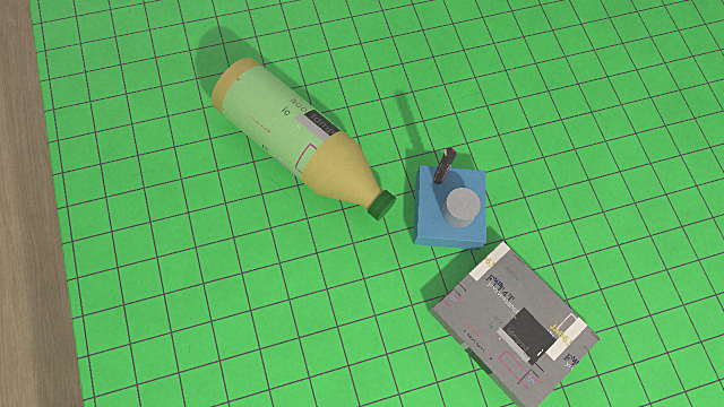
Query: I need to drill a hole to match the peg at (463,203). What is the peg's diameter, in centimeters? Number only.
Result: 3
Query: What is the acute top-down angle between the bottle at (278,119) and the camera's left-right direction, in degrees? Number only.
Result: 41
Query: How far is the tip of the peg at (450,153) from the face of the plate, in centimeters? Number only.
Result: 6
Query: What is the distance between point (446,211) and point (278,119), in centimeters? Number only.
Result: 19
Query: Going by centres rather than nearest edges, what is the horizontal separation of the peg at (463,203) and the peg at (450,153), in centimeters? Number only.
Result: 4
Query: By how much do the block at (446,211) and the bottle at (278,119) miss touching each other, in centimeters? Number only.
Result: 2
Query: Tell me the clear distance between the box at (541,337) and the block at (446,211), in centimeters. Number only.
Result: 1
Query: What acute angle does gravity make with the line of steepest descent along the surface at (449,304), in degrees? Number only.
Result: 90
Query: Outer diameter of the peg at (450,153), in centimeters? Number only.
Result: 1
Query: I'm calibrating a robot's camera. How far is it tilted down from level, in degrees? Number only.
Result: 69
